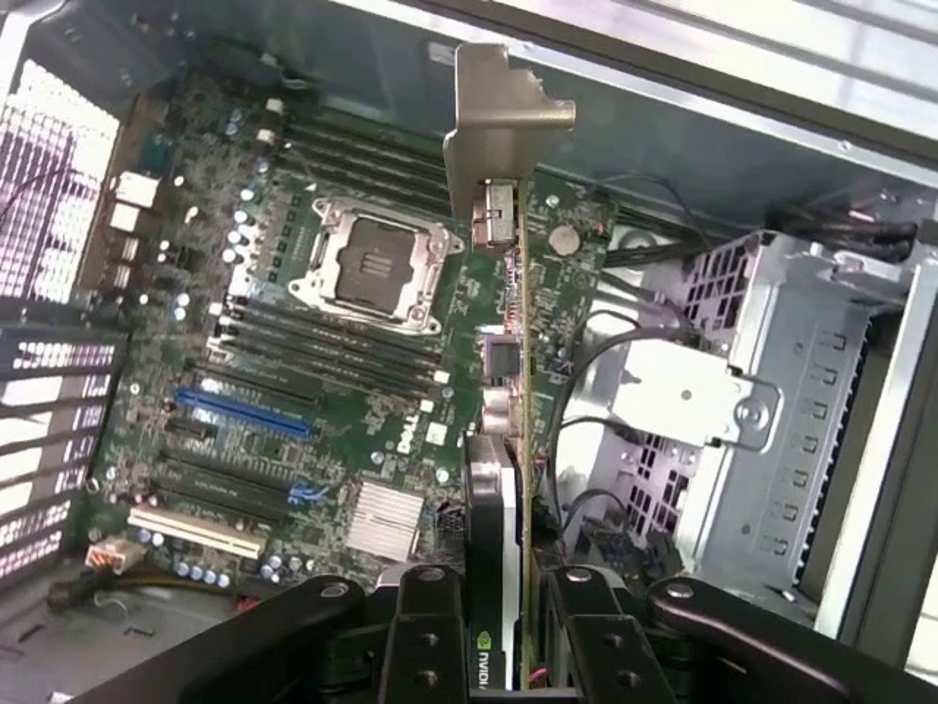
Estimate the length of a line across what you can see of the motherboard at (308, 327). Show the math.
True size ≈ 31.2 cm
Edges: (282, 583), (332, 109)
Apparent size = sqrt((332 - 282)^2 + (583 - 109)^2) = 477 px
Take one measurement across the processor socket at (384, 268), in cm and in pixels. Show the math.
True size ≈ 8.4 cm
Edges: (313, 248), (437, 283)
Apparent size = sqrt((437 - 313)^2 + (283 - 248)^2) = 129 px
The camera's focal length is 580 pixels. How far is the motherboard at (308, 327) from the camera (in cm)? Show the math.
Depth = focal length * true size / apparent size = 580 * 31.2 / 477 = 37.9 cm
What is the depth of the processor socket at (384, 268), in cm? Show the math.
Depth = focal length * true size / apparent size = 580 * 8.4 / 129 = 37.8 cm
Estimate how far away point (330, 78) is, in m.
0.34
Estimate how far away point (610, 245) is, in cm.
39.7
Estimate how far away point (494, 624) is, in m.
0.13
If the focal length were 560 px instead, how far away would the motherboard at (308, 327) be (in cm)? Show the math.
Depth = focal length * true size / apparent size = 560 * 31.2 / 477 = 36.6 cm
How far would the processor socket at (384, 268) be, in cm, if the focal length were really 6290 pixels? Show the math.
Depth = focal length * true size / apparent size = 6290 * 8.4 / 129 = 409.6 cm
